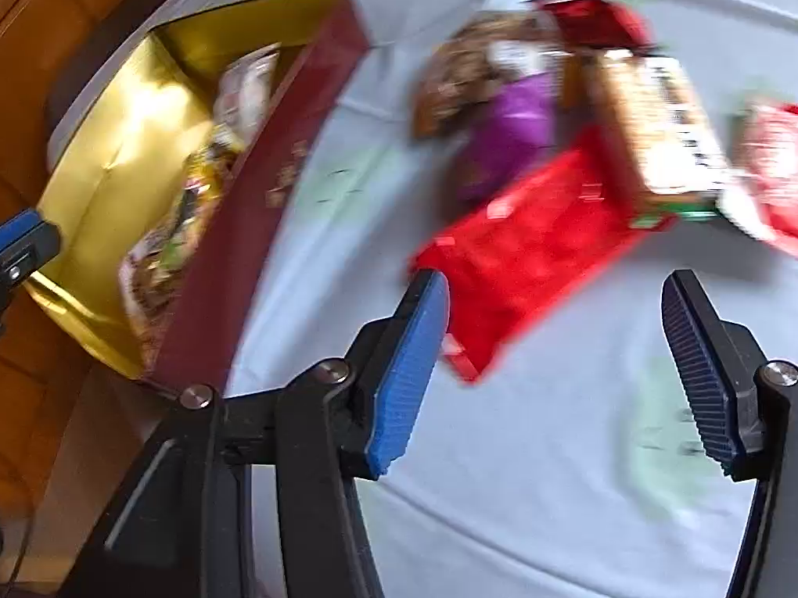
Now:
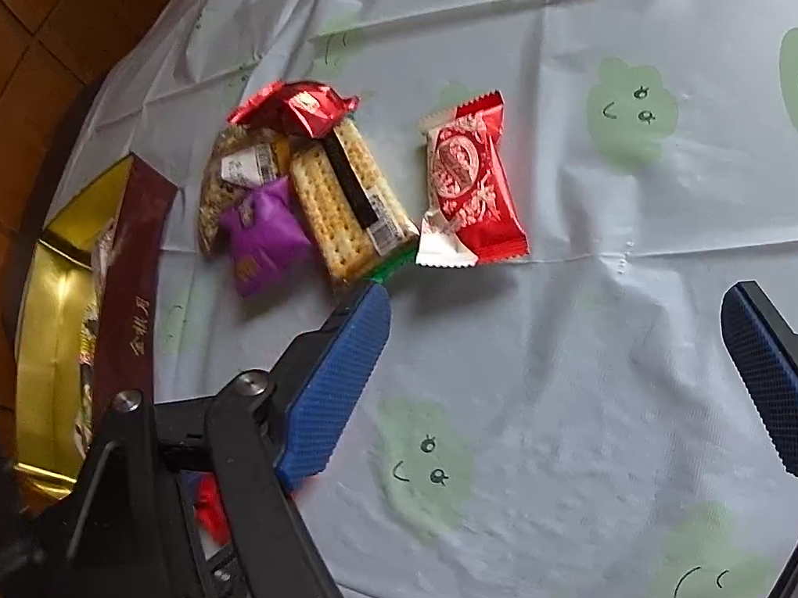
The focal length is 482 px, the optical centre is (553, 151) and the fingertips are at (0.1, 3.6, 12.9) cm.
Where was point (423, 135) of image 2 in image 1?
[744, 108]
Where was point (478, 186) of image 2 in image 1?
out of view
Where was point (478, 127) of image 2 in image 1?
out of view
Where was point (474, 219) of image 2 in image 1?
[783, 204]
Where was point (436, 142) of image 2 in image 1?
[758, 120]
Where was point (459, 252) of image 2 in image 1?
[762, 227]
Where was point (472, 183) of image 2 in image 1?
[793, 173]
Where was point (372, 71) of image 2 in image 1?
[672, 25]
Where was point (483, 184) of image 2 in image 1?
out of view
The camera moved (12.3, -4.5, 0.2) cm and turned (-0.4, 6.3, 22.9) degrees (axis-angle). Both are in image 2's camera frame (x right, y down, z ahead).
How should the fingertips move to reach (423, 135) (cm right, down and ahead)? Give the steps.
In image 1: (744, 108)
Lens distortion: small
With the camera's turn undone = (744, 108) rotated by (0.4, -6.3, -22.9) degrees = (656, 48)
Parallax in x = 656 - 423 = 233 px
Pixels from centre = 656 - 553 = 103 px
Depth = (focal length * move right - pixels from centre * move ahead) / parallax = (482 * 12.3 - 103 * 0.2) / 233 = (5928.6 - 20.6) / 233 = 5908 / 233 = 25.4 cm
Right of the camera: about -7.0 cm
Down from the camera: about -0.9 cm
From the fingertips = (right, down, depth) - fingertips = (-7.0, -0.9, 25.4) - (0.1, 3.6, 12.9) = (-7.1, -4.5, 12.5) cm
Between the fingers? no
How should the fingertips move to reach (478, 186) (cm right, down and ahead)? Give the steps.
In image 1: out of view, so can't triangulate
Depth by eye: about 20.9 cm
Right of the camera = (x - centre x) * depth / focal length = (478 - 553) * 20.9 / 482 = -3.3 cm
Down from the camera = (y - centre y) * depth / focal length = (186 - 151) * 20.9 / 482 = 1.5 cm
From the fingertips = (right, down, depth) - fingertips = (-3.3, 1.5, 20.9) - (0.1, 3.6, 12.9) = (-3.4, -2.1, 8.0) cm
Between the fingers? no
